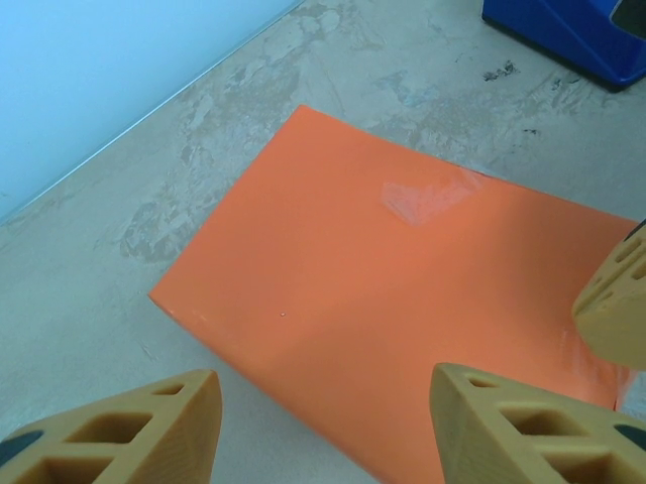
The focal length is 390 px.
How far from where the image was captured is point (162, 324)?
289 mm

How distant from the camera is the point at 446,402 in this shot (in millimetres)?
83

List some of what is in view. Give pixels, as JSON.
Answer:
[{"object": "clear tape strip", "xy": [424, 197]}]

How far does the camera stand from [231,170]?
1.165 ft

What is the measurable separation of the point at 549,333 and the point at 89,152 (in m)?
0.514

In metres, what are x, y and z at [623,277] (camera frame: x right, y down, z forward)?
(0.093, 0.012, 0.119)

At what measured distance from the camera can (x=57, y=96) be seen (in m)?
0.426

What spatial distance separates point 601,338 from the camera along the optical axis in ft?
0.394

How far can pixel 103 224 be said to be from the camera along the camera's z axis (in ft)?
1.182

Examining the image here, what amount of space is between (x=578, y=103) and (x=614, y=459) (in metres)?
0.321

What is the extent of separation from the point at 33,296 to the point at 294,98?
295mm

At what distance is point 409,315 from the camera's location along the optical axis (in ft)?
0.567

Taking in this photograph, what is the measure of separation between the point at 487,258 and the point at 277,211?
0.110 metres

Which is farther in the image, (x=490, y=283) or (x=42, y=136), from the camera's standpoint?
(x=42, y=136)

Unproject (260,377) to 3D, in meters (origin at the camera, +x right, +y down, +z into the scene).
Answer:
(-0.026, 0.063, 0.179)

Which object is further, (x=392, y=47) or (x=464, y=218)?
(x=392, y=47)

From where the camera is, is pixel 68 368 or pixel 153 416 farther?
pixel 68 368

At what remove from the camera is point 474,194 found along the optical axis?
196 millimetres
